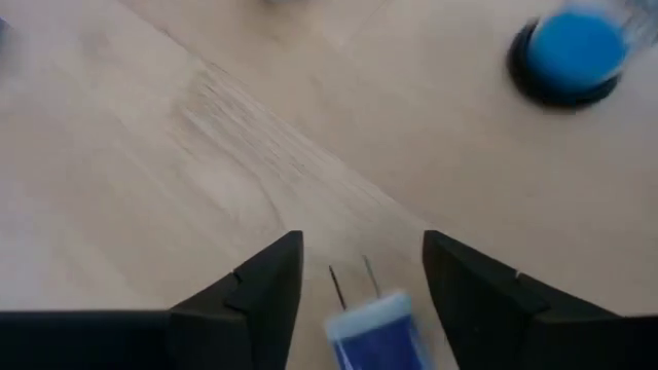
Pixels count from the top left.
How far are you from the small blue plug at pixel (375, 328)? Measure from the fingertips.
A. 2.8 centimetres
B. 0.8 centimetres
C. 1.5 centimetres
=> A
